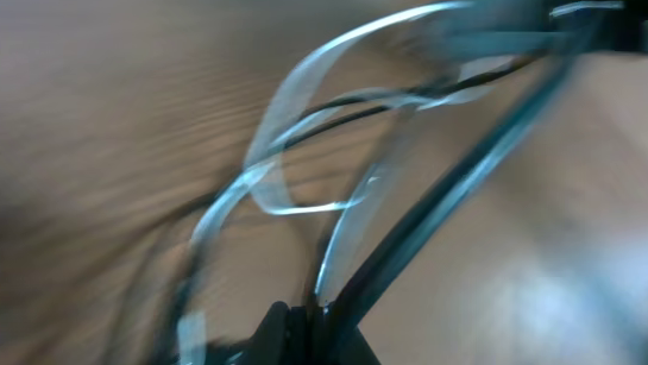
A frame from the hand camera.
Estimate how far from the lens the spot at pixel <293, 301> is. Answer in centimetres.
24.8 centimetres.
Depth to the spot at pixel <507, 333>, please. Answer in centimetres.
33.8 centimetres.
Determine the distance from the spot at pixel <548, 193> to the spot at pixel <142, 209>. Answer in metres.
0.478 metres.
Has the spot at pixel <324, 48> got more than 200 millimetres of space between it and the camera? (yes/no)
Yes.
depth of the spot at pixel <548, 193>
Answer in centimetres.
49.7 centimetres.
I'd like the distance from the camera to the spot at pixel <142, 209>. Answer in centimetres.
22.5 centimetres.
